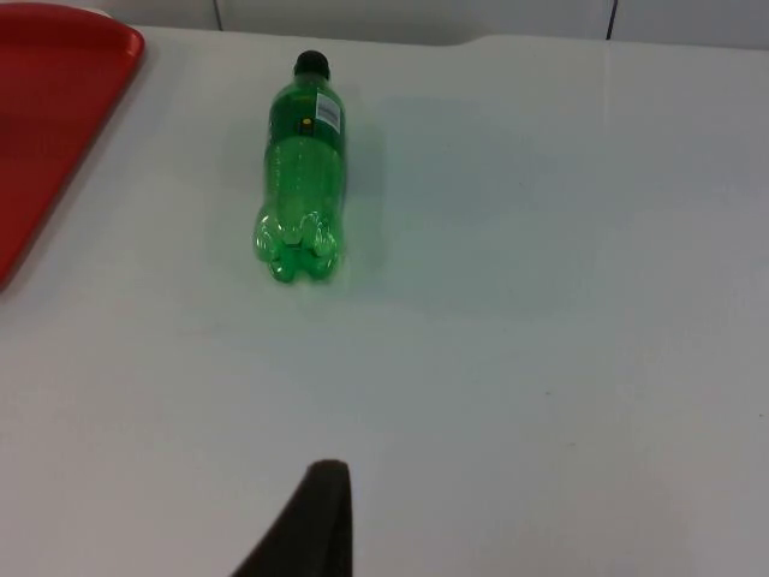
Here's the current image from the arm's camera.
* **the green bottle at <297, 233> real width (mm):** 59
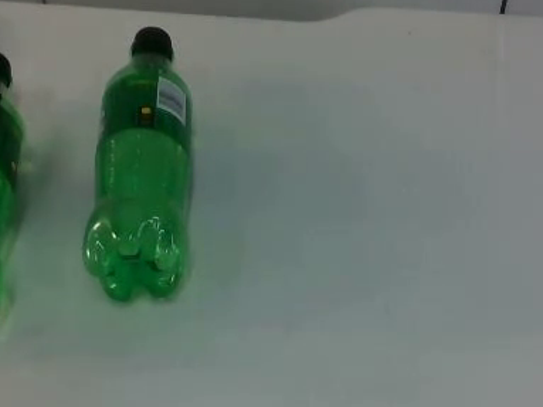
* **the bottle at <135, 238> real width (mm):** 59
